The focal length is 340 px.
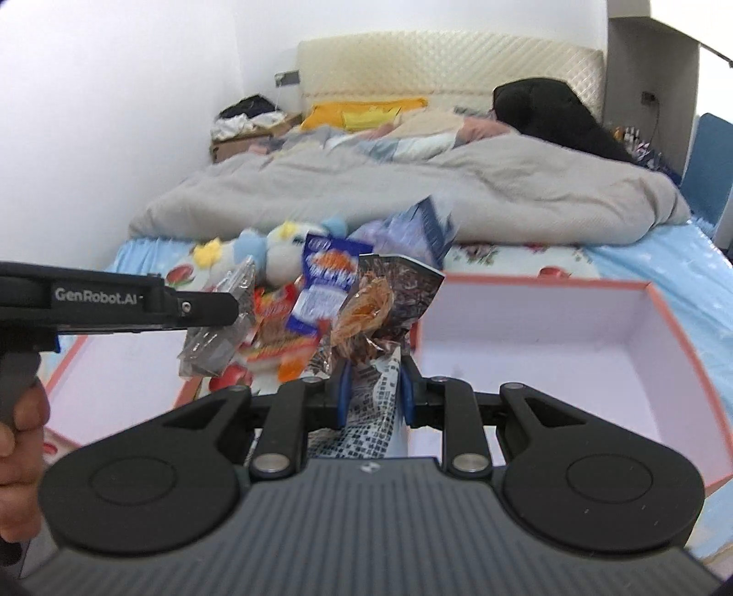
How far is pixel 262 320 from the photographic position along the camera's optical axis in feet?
1.609

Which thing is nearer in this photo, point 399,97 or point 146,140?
point 146,140

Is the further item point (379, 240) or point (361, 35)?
point (361, 35)

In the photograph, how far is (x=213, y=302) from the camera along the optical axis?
0.154 m

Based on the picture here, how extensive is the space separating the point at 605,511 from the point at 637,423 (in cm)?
44.1

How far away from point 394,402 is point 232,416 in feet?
0.193

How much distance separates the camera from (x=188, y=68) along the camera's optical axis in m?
1.390

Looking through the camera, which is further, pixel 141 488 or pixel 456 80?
pixel 456 80

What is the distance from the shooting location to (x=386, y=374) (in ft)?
0.396

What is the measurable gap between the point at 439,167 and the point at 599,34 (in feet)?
5.462

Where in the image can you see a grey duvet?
(412,193)

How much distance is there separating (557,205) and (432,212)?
0.359m

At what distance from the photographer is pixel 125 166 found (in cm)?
113.2

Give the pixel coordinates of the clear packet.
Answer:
(215, 339)

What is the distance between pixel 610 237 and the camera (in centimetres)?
61.3

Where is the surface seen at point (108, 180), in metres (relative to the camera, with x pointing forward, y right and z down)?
(1.043, -1.088, -0.426)

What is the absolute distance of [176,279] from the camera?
2.166ft

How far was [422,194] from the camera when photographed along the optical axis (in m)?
0.706

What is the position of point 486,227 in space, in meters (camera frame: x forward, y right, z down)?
(0.645, 0.229, -0.112)
